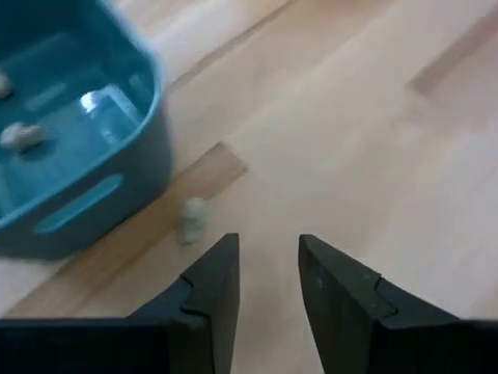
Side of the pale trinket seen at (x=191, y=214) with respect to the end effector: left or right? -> left
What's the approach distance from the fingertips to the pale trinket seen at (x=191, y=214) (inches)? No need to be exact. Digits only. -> 2
